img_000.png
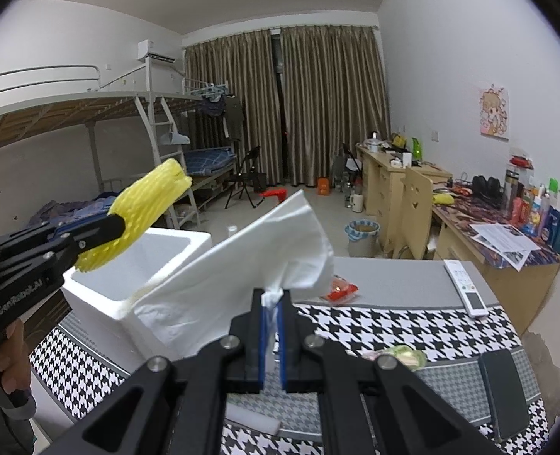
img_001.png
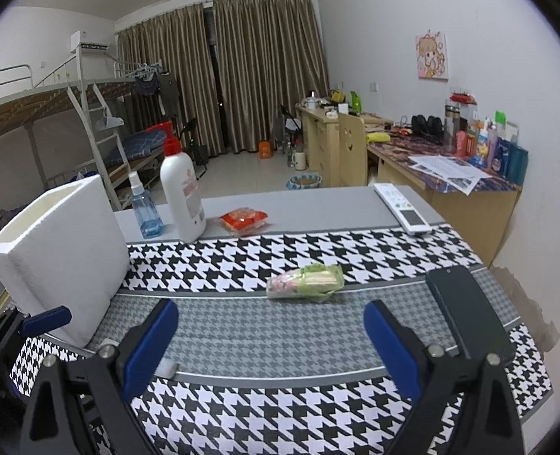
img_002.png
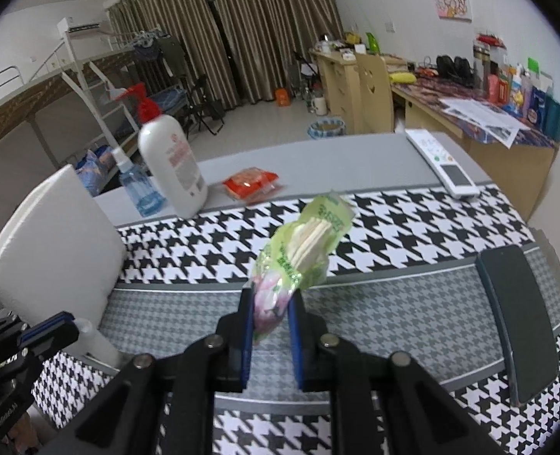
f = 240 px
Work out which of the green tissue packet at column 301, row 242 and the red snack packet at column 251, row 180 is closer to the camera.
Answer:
The green tissue packet
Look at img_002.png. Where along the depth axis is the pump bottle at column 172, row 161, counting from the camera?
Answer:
0.26 meters
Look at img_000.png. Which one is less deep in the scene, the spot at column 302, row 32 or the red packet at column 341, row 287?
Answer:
The red packet at column 341, row 287
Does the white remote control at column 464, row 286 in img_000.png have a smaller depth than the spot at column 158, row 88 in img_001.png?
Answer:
Yes
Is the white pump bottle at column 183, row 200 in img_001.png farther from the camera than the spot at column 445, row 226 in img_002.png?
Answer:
Yes
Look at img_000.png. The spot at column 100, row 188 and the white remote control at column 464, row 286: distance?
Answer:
2.95 meters
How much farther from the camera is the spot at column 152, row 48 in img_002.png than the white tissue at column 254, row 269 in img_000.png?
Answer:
1.73 meters
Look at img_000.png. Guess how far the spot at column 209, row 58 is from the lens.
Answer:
3.15 meters
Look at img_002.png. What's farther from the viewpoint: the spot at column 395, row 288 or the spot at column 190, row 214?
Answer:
The spot at column 190, row 214
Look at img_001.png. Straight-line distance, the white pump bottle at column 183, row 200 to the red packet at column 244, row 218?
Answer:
0.10 meters
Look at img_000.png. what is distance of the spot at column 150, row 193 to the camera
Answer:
0.15 meters
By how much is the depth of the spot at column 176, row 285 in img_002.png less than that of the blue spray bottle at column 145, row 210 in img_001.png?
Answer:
0.14 meters
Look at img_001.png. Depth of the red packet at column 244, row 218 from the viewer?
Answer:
0.37 meters
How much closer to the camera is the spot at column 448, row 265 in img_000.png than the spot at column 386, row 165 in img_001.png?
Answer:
0.36 meters
